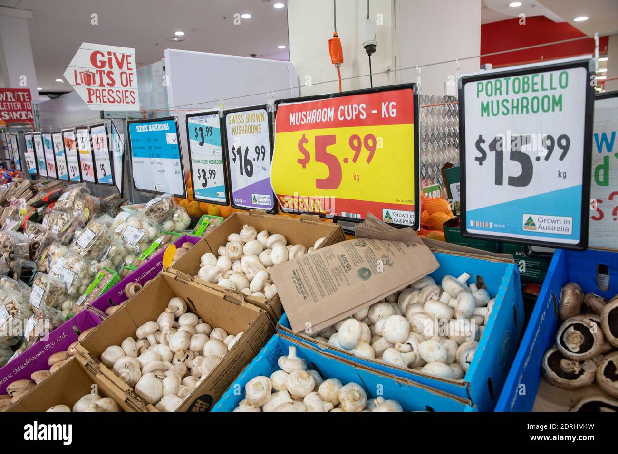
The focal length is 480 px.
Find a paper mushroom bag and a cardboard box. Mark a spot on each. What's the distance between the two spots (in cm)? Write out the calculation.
Paper mushroom bag: at (350, 274), depth ≈ 81.5 cm
Cardboard box: at (346, 376), depth ≈ 70.9 cm
Gap in the image plane ≈ 14.2 cm
Depth gap = 81.5 − 70.9 = 10.6 cm
Distance = √(gap in the image plane² + depth gap²) = √(14.2² + 10.6²) = 17.7 cm
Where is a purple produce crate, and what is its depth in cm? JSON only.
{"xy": [137, 277], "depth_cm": 118.0}
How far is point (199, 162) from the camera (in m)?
1.369
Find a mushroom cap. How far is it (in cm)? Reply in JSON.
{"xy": [566, 371], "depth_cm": 67.9}
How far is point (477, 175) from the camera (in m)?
0.769
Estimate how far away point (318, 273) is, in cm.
82.9
